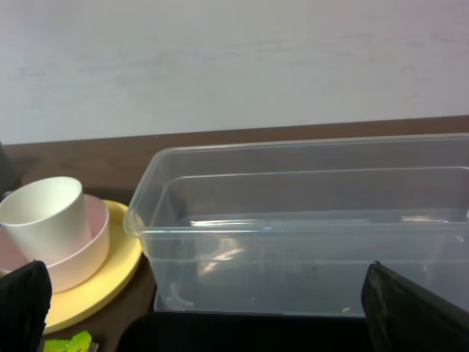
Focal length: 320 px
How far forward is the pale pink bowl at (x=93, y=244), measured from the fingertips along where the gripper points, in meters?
0.177 m.

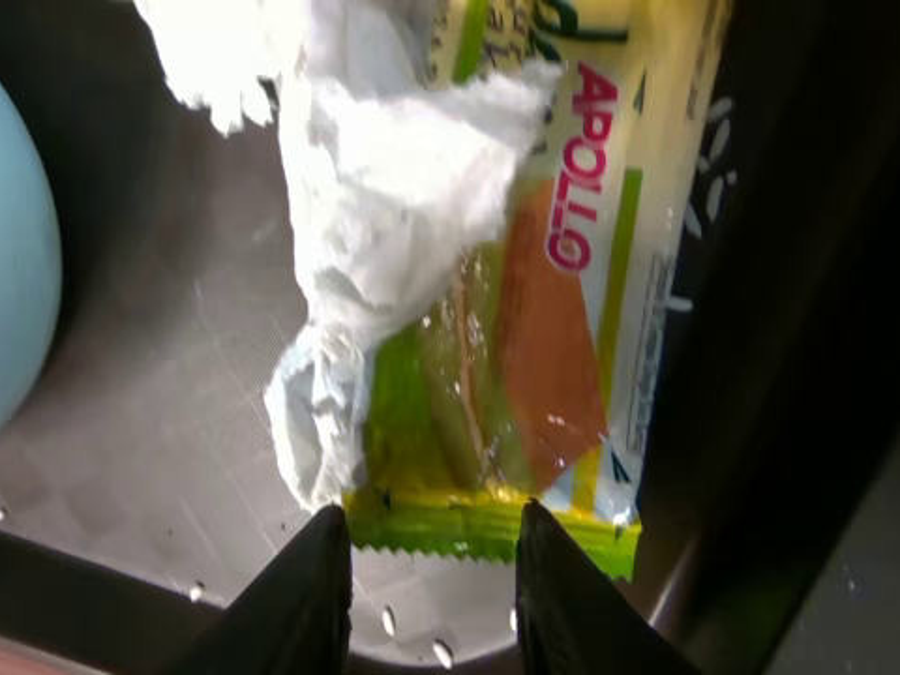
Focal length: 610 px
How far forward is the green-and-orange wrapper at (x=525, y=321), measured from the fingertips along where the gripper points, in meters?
0.019 m.

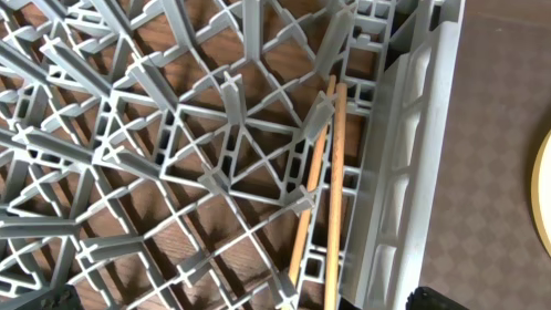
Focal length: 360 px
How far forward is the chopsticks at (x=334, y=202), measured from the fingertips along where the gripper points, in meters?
0.146 m.

